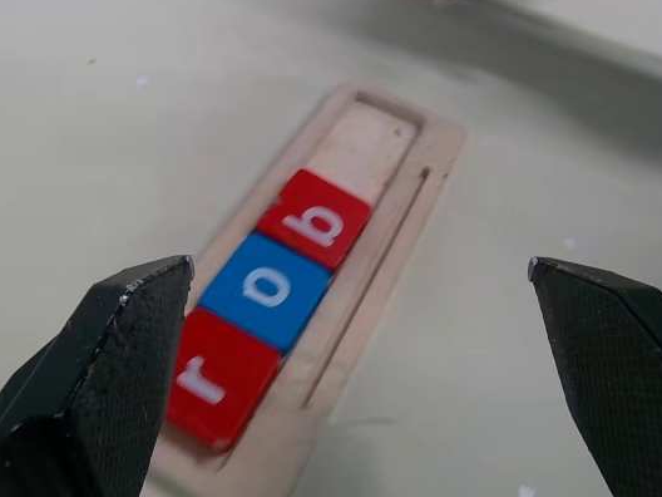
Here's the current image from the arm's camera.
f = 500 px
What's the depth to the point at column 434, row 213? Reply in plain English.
Approximately 18.4 cm.
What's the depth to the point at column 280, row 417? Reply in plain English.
Approximately 13.7 cm.
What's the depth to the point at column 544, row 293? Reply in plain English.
Approximately 9.7 cm.
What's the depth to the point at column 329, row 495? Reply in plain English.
Approximately 13.0 cm.
